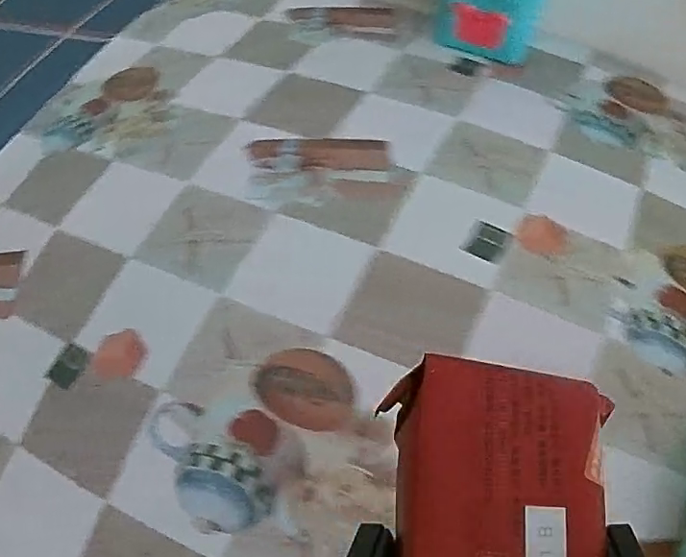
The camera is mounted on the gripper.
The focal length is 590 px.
checked tablecloth pixel - column 205, row 210
range to the spot at column 45, row 365 - 11.9 in
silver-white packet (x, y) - no silver-white packet in this image
